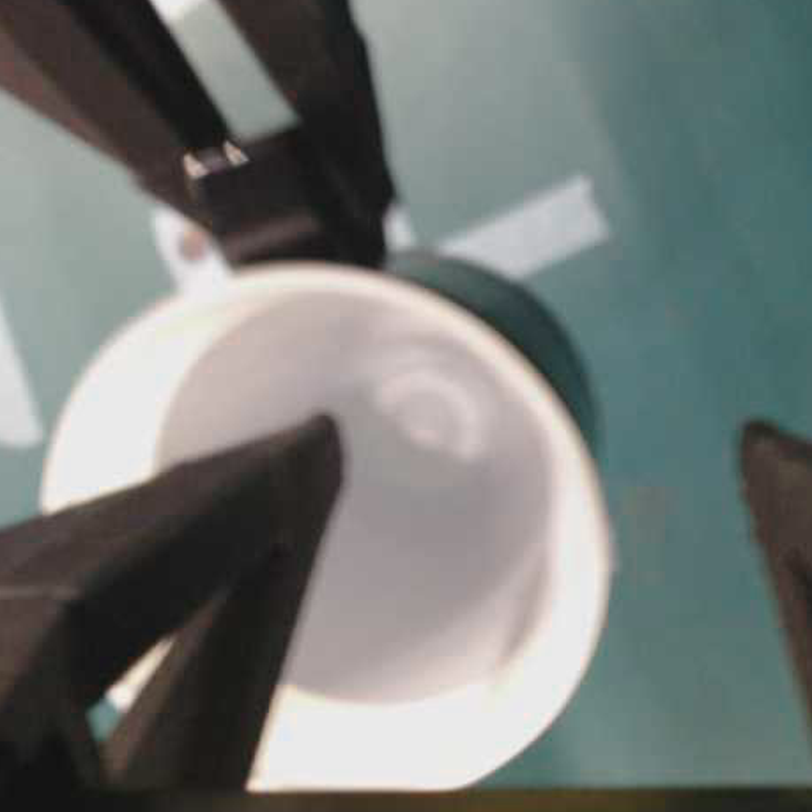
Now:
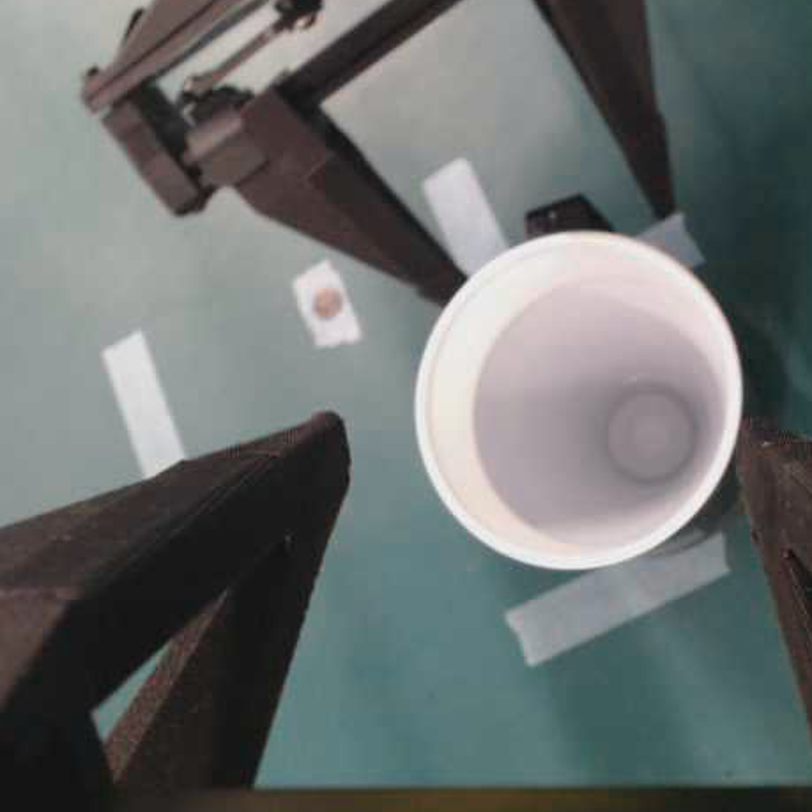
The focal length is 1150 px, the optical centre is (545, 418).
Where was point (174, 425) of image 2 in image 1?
[21, 370]
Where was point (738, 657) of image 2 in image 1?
[616, 657]
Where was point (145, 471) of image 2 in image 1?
out of view
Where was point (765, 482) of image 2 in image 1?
on the gripper
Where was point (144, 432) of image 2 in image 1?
out of view
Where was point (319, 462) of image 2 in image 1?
on the gripper
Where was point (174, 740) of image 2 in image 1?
on the gripper
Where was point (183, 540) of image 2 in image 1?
on the gripper
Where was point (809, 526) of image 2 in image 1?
on the gripper
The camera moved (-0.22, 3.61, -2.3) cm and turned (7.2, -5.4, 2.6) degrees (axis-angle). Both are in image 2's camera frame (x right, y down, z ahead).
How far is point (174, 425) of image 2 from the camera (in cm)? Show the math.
Same point in image 1: (21, 370)
Lens distortion: small
With the camera's turn undone = (21, 370) rotated by (-7.2, 5.4, -2.6) degrees = (147, 535)
Shift in y = 535 - 425 = 110 px
Pixels from centre = 535 - 418 = 117 px
Depth = (focal length * move down - pixels from centre * move ahead) / shift = (1150 * 3.61 - 117 * (-2.3)) / 110 = (4151.5 - (-269.1)) / 110 = 4420.6 / 110 = 40.2 cm
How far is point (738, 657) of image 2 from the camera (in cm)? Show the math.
Same point in image 1: (616, 657)
Lens distortion: small
With the camera's turn undone = (616, 657) rotated by (-7.2, 5.4, -2.6) degrees = (745, 810)
Shift in y = 810 - 657 = 153 px
Pixels from centre = 810 - 418 = 392 px
Depth = (focal length * move down - pixels from centre * move ahead) / shift = (1150 * 3.61 - 392 * (-2.3)) / 153 = (4151.5 - (-901.6)) / 153 = 5053.1 / 153 = 33.0 cm
